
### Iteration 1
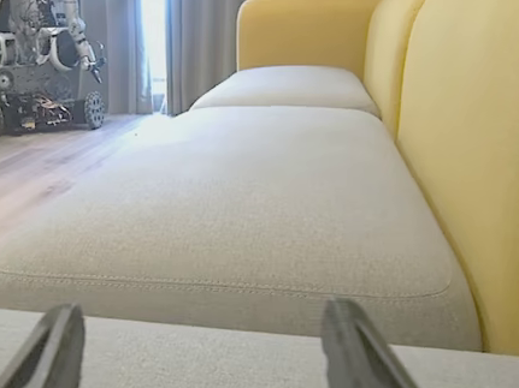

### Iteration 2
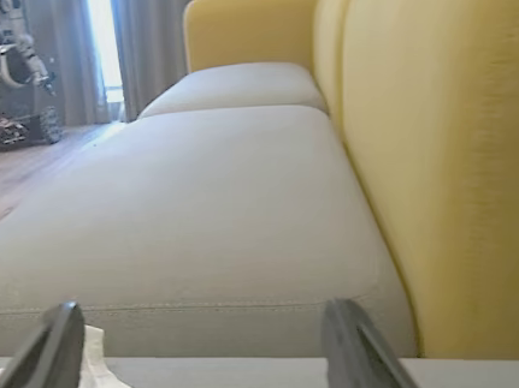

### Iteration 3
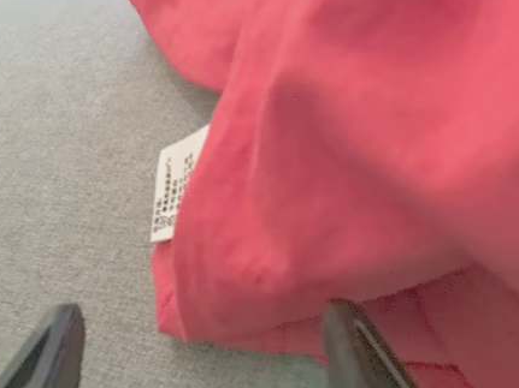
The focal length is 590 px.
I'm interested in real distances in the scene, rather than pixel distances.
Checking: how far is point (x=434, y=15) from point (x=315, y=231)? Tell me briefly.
approx 1.5 inches

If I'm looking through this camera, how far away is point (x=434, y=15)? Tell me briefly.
I'd estimate 4.0 inches.

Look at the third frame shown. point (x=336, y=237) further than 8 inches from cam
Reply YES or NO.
NO

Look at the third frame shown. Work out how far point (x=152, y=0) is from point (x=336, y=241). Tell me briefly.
Roughly 6.2 inches in a straight line.

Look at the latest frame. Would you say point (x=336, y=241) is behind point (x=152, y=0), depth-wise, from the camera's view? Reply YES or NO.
NO

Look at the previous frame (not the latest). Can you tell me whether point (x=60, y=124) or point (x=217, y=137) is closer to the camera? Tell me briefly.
Point (x=217, y=137), by the look of it.

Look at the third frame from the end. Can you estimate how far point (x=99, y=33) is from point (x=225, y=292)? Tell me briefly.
approx 136.1 inches

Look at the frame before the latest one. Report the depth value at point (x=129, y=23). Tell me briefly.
143.0 inches, roughly.

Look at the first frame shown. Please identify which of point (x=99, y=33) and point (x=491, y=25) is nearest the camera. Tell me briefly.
Looks like point (x=491, y=25).

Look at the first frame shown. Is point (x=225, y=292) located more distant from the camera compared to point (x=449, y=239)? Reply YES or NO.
NO

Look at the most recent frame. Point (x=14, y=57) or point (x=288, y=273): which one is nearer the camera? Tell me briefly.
The nearer one is point (x=288, y=273).

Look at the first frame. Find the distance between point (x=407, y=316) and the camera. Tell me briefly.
Estimated at 22.8 inches.

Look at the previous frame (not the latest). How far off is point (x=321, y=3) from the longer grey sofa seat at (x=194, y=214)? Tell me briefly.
Close to 67.1 inches.

